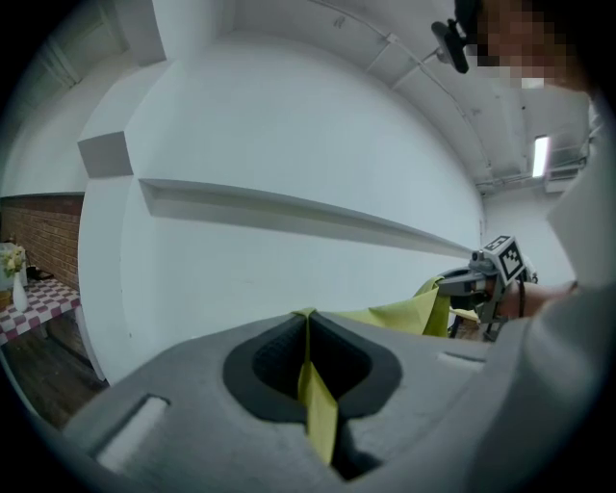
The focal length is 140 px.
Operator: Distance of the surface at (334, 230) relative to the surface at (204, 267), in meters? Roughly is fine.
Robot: 0.76 meters
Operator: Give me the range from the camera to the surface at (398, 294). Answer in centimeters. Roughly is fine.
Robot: I'd say 113 centimeters.
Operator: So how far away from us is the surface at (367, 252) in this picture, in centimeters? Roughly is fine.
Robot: Estimated at 99 centimeters.
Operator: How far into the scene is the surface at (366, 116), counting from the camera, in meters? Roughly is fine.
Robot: Approximately 0.82 meters.
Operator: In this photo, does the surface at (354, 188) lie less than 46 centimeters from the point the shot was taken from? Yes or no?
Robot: no
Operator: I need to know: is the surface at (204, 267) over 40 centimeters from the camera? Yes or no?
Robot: yes
